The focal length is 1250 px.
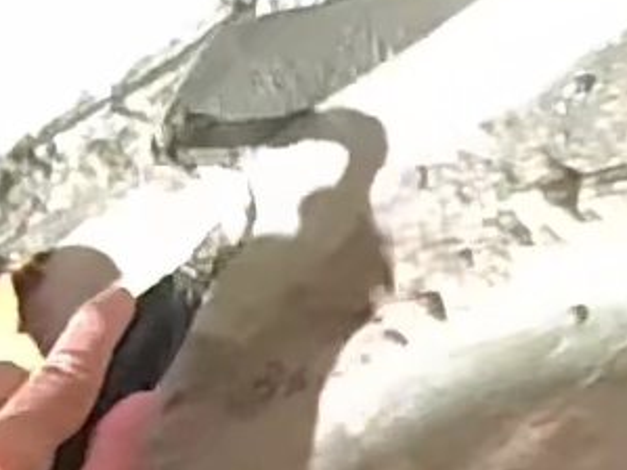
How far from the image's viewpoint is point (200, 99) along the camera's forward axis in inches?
19.03

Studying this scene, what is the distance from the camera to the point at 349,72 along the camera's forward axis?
52.2 centimetres

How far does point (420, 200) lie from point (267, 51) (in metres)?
0.091

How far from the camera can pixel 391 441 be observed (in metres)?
0.468

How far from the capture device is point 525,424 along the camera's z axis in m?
0.470

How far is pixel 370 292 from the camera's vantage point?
50.9cm

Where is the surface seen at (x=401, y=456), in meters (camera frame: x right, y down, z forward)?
(0.033, 0.083, 0.467)

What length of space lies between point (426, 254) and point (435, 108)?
6.6cm

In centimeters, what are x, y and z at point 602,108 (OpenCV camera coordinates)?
(11.9, -5.2, 52.5)

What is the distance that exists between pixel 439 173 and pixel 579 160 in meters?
0.057

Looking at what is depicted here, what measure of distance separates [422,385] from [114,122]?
6.50 inches

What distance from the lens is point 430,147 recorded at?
0.531m

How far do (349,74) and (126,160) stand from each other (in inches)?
3.89

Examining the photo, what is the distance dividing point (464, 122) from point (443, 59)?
0.028m

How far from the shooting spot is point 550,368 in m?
0.469

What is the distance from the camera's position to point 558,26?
0.537 m

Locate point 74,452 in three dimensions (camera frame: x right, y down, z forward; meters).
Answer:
(-0.079, 0.072, 0.410)

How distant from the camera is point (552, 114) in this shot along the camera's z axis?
1.734 feet
